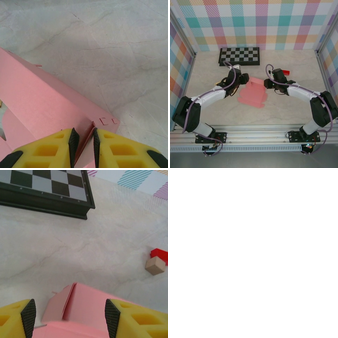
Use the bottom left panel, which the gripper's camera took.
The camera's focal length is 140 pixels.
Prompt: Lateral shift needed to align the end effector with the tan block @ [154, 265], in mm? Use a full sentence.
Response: Relative to the jaws, the side-to-side position of the tan block @ [154, 265] is 201 millimetres right.

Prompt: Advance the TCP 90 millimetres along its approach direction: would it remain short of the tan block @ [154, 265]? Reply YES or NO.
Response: YES.

